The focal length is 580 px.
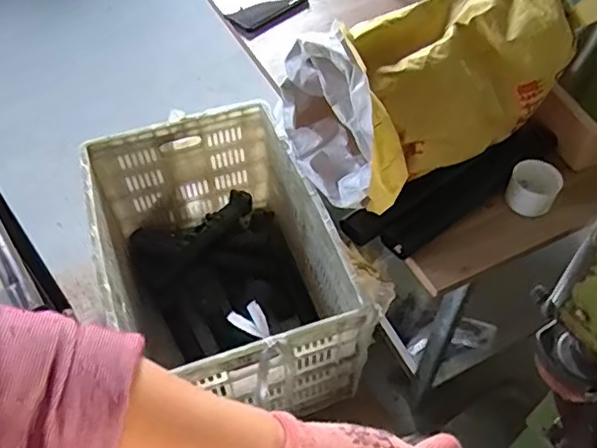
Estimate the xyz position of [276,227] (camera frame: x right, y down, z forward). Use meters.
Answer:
(-0.067, 0.010, 1.729)

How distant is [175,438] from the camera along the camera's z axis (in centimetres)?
29.8

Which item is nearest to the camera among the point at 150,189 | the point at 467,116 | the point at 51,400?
the point at 51,400

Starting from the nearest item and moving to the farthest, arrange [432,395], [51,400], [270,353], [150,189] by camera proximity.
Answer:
1. [51,400]
2. [270,353]
3. [432,395]
4. [150,189]

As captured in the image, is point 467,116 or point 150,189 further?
point 150,189

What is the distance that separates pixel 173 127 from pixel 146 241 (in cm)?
39.1

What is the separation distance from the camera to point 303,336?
42.58 inches

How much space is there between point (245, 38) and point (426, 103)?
49.2 centimetres

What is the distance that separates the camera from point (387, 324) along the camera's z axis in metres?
1.320

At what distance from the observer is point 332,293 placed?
1.302 meters

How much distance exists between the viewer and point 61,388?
28.5 centimetres

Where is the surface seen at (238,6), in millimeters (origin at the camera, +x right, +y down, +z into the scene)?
(-123, -448, 1187)

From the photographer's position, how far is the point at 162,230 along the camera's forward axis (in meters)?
1.640

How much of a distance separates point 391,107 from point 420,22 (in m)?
0.159

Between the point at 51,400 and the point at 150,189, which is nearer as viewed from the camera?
the point at 51,400

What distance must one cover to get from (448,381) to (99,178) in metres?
0.991

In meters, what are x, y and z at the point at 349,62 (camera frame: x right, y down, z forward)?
(0.058, -0.184, 0.659)

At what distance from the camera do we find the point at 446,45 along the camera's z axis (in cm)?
72.3

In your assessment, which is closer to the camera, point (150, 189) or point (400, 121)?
point (400, 121)

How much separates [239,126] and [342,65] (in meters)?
0.871

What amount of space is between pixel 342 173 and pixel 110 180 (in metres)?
0.896

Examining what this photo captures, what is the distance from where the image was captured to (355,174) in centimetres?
75.7

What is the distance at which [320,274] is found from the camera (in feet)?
4.465
